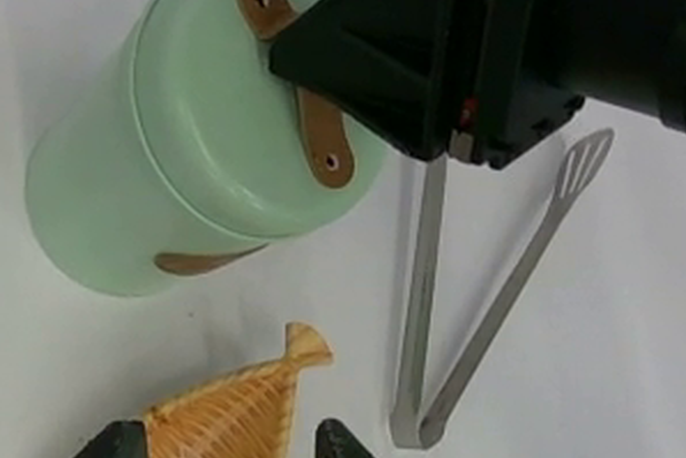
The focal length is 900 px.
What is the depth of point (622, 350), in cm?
64.0
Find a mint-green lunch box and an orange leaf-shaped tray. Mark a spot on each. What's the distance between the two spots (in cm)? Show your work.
Mint-green lunch box: pixel (189, 162), depth: about 32.0 cm
Orange leaf-shaped tray: pixel (219, 438), depth: about 46.2 cm
Offset in the image plane: about 11.6 cm
Depth offset = 46.2 - 32.0 = 14.2 cm
Distance = sqrt(offset in the image plane^2 + depth offset^2) = sqrt(11.6^2 + 14.2^2) = 18.3 cm
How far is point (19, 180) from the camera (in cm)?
45.9
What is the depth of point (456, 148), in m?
0.253
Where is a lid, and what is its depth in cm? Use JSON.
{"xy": [219, 118], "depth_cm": 32.1}
